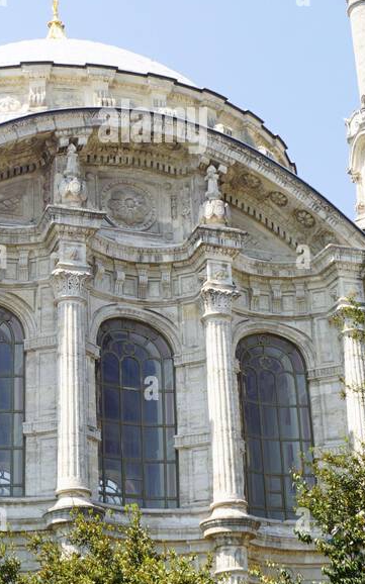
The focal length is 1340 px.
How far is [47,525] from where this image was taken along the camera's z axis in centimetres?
3060

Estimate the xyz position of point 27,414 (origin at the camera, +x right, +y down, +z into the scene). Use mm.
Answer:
(-3767, 2975, 32908)

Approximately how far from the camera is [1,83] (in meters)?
41.3

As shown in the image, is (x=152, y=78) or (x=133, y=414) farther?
(x=152, y=78)

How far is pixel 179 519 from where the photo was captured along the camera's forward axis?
32467 mm

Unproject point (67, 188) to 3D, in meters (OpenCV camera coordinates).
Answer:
(-2.96, -2.66, 34.31)

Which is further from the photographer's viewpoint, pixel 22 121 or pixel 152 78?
pixel 152 78

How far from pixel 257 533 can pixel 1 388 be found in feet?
23.4

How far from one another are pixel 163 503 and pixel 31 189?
9.06 m

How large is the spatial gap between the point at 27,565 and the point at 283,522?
6.53m

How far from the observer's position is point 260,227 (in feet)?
125

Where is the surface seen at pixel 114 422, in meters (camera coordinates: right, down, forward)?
(-1.70, 3.26, 33.89)

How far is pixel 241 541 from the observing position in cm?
3168

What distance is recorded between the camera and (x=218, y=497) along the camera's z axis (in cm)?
3209

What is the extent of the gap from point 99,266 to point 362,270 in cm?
729

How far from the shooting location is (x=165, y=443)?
112 ft

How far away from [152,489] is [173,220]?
769cm

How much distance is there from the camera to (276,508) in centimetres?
3433

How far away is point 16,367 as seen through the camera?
33.7 m

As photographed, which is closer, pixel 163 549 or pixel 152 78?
pixel 163 549

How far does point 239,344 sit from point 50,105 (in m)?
10.1
